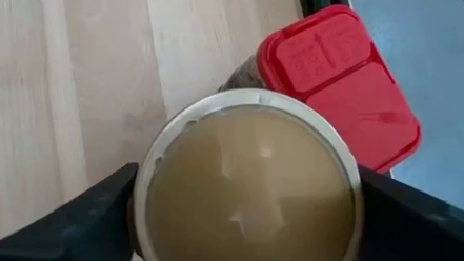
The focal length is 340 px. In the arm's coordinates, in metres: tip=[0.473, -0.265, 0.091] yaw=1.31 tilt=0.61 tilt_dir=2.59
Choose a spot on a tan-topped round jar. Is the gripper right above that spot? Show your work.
Tan-topped round jar: at (248, 197)
Where the gripper would land: (238, 183)
Gap right in the image: about -0.005 m (as if seen from straight overhead; perspective puts the point's pixel right of the landing spot)
Gap up in the image: about -0.005 m
Image right, in the arm's axes = (cos(yaw), sin(yaw)) = (cos(1.31), sin(1.31)) = (0.258, 0.966)
Image up, in the arm's axes = (-sin(yaw), cos(yaw)) = (-0.966, 0.258)
Move = gap right * image right + gap up * image up = -0.005 * (0.258, 0.966) + (-0.005) * (-0.966, 0.258) = (0.004, -0.006) m
Goal = tip + move = (0.473, -0.265) + (0.004, -0.006) = (0.477, -0.271) m
Distance to move = sqrt(0.004^2 + (-0.006)^2) = 0.007 m
Lined up (within 0.02 m)? 0.007 < 0.02, so yes
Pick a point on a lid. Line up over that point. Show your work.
Lid: at (143, 211)
Where the gripper would land: (238, 183)
Gap right in the image: about -0.029 m
Gap up in the image: about -0.008 m
Image right, in the arm's axes = (cos(yaw), sin(yaw)) = (cos(1.31), sin(1.31)) = (0.258, 0.966)
Image up, in the arm's axes = (-sin(yaw), cos(yaw)) = (-0.966, 0.258)
Move = gap right * image right + gap up * image up = -0.029 * (0.258, 0.966) + (-0.008) * (-0.966, 0.258) = (0.000, -0.030) m
Goal = tip + move = (0.473, -0.265) + (0.000, -0.030) = (0.473, -0.295) m
Distance to move = sqrt(0.000^2 + (-0.030)^2) = 0.030 m
Already lined up (within 0.02 m)? 0.030 >= 0.02, so no
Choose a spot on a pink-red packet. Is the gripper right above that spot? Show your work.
Pink-red packet: at (342, 82)
Where the gripper would land: (238, 183)
Gap right in the image: about 0.041 m
Gap up in the image: about 0.037 m
Image right, in the arm's axes = (cos(yaw), sin(yaw)) = (cos(1.31), sin(1.31)) = (0.258, 0.966)
Image up, in the arm's axes = (-sin(yaw), cos(yaw)) = (-0.966, 0.258)
Move = gap right * image right + gap up * image up = 0.041 * (0.258, 0.966) + 0.037 * (-0.966, 0.258) = (-0.025, 0.049) m
Goal = tip + move = (0.473, -0.265) + (-0.025, 0.049) = (0.448, -0.216) m
Distance to move = sqrt((-0.025)^2 + 0.049^2) = 0.055 m
Lined up (within 0.02 m)? 0.055 >= 0.02, so no
